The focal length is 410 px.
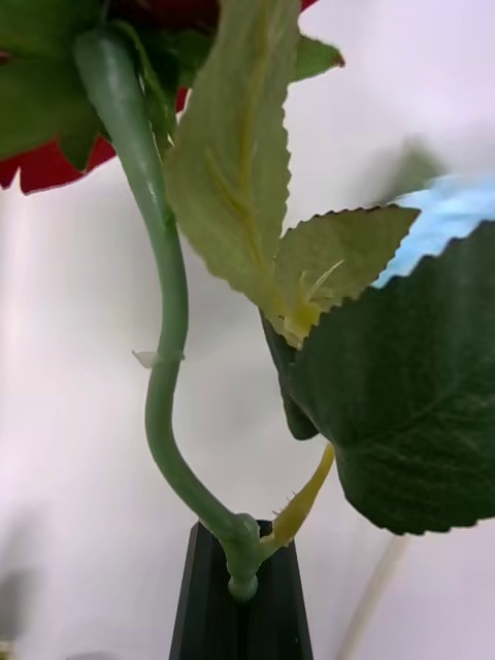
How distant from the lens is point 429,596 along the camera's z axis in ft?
0.83

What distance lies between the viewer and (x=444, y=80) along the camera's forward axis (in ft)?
0.72

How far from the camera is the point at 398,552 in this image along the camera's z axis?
24.8cm

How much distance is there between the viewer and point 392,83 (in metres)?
0.21

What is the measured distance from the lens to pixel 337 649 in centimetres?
24.2

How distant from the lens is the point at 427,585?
0.829ft

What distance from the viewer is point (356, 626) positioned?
0.25 meters

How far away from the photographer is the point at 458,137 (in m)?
0.23
